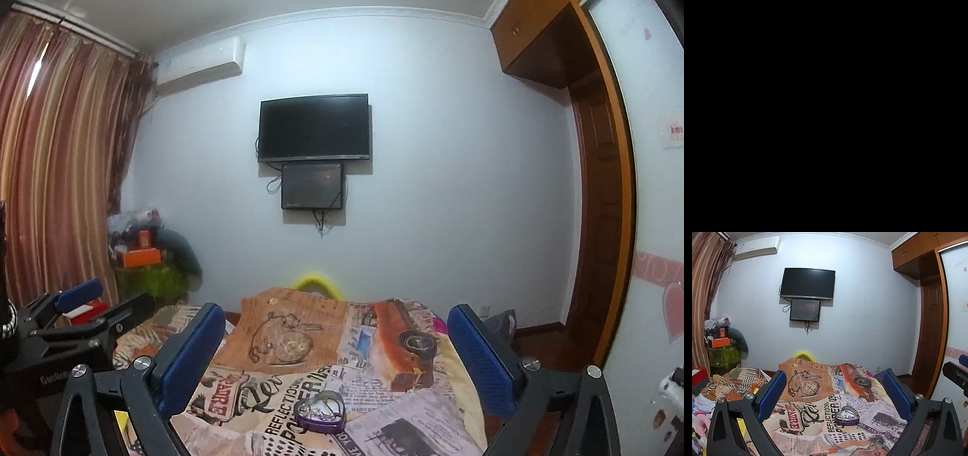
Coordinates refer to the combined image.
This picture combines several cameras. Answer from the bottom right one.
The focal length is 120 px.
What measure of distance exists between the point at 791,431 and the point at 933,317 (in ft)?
7.68

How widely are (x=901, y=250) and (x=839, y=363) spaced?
85.78 inches

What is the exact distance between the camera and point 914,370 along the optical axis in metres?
1.89

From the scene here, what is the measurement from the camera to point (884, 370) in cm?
178.8

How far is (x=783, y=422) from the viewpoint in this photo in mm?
363

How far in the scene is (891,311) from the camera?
173.4 cm

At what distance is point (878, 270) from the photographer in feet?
5.16

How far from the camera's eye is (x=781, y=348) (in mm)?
1603

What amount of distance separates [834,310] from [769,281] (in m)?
1.07

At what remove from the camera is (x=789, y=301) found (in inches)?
59.07

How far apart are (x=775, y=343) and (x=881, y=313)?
5.500ft

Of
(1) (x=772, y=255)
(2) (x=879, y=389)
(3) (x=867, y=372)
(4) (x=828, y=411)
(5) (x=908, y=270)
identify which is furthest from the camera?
(5) (x=908, y=270)

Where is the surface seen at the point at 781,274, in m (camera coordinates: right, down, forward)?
(-0.718, -0.979, 1.402)

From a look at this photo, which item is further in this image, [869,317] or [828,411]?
[869,317]

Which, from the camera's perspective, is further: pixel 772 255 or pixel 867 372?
pixel 772 255

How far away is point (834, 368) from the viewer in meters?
1.07

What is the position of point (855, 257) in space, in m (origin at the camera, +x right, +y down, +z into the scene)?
(0.385, -1.355, 1.487)

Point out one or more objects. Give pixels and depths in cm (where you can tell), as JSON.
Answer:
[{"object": "bed cover", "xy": [814, 432], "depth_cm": 34.7}, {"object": "striped curtain", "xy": [694, 310]}, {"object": "television", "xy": [807, 283], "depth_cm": 142.2}, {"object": "purple heart-shaped jewelry box", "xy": [847, 416], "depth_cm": 42.1}]
